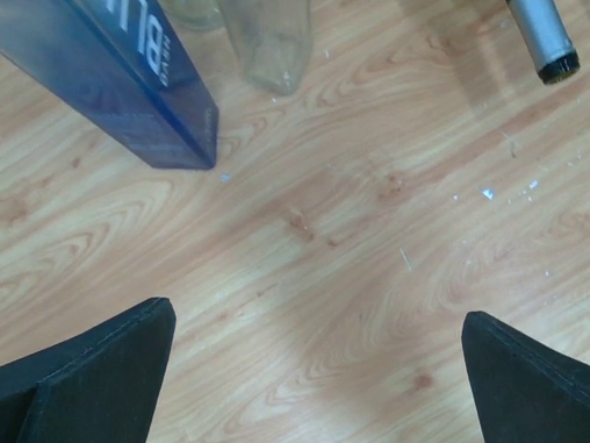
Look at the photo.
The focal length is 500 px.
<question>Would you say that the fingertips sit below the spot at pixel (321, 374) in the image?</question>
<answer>No.</answer>
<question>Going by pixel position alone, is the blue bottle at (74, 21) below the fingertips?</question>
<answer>No.</answer>
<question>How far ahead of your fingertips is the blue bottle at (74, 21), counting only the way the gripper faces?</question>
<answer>Along the gripper's pointing direction, the blue bottle at (74, 21) lies ahead of the fingertips by 119 mm.</answer>
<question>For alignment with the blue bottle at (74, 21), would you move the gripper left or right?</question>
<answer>With the gripper as reference, the blue bottle at (74, 21) sits to the left.</answer>
